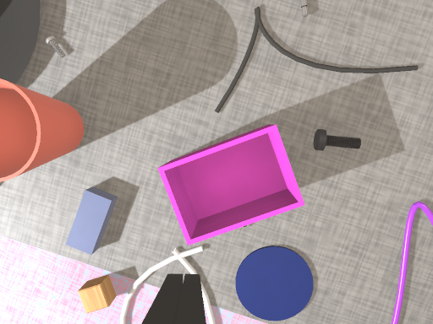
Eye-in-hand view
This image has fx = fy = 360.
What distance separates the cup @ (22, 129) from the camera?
38.9 centimeters.
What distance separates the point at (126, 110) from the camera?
40.2 centimeters.
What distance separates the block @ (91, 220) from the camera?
39.6 centimeters.
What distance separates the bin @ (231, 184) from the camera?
40.2 centimeters.
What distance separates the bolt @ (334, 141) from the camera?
37.8 centimeters.
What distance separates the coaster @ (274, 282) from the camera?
41.0 centimeters.
